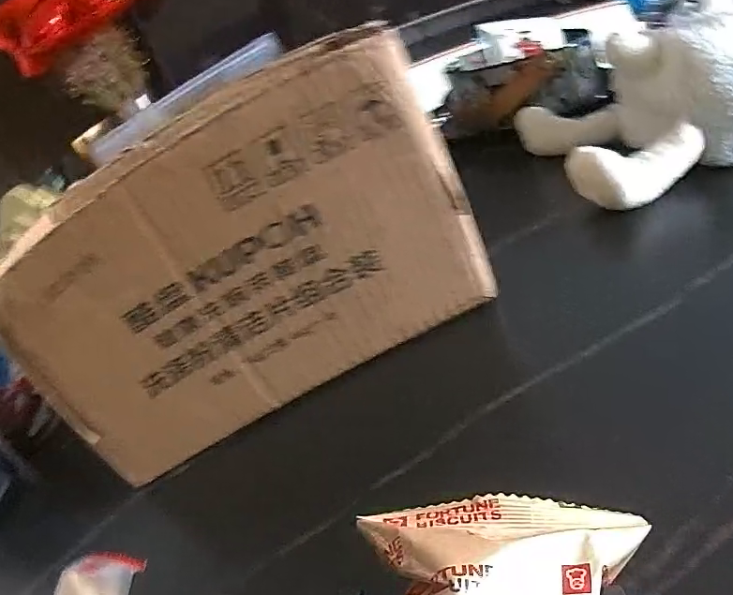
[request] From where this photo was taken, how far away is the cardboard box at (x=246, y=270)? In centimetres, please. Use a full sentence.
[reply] Measured from the camera, the cardboard box at (x=246, y=270) is 26.7 cm away.
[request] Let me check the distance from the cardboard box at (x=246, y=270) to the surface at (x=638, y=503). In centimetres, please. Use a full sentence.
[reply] distance from the cardboard box at (x=246, y=270) to the surface at (x=638, y=503) is roughly 19.4 cm
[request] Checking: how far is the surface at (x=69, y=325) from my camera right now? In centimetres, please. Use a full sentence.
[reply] The surface at (x=69, y=325) appears at a camera distance of 25.8 cm.
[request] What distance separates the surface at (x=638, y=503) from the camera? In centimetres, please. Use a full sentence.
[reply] The camera sees the surface at (x=638, y=503) at a depth of 16.9 cm.
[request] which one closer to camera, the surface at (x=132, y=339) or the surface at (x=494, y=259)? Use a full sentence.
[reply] Checking the surface at (x=132, y=339) against the surface at (x=494, y=259), the one with less depth is the surface at (x=132, y=339).
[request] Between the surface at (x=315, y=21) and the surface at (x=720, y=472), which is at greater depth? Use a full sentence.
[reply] Between the surface at (x=720, y=472) and the surface at (x=315, y=21), the one that lies farther from the camera is the surface at (x=315, y=21).
